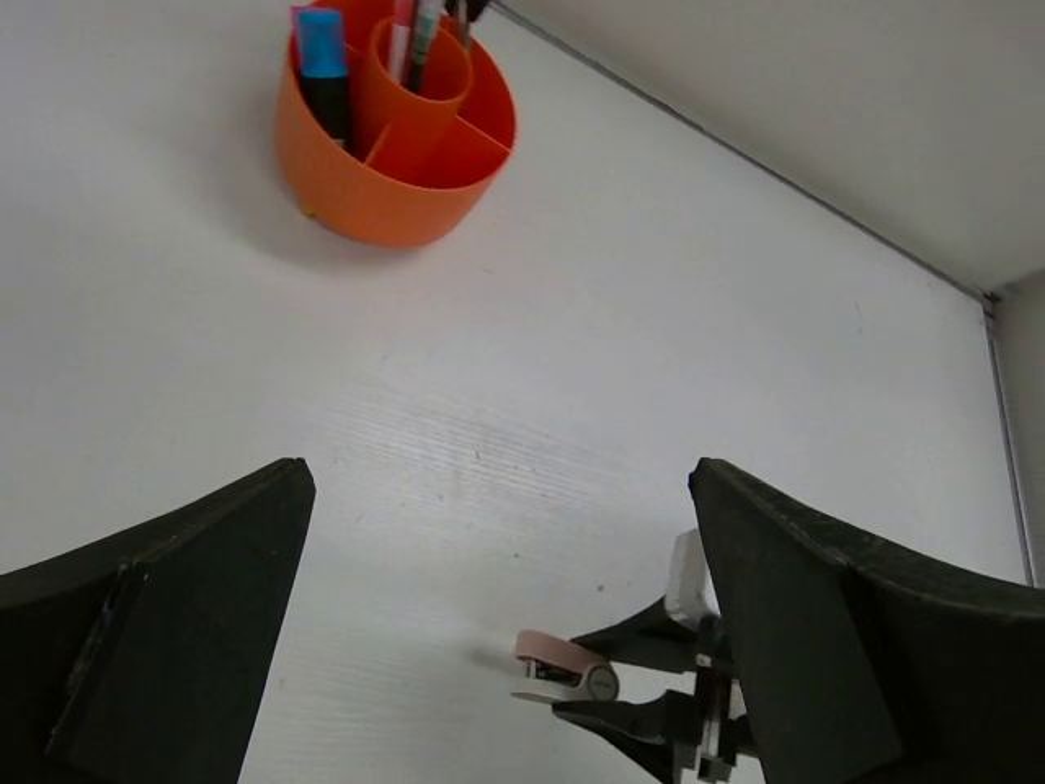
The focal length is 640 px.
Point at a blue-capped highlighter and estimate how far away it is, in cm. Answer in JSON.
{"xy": [320, 25], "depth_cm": 34.8}
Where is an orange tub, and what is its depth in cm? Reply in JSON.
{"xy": [430, 151], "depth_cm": 42.1}
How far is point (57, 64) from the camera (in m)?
0.39
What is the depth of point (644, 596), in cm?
47.7
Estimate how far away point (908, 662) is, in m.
0.07
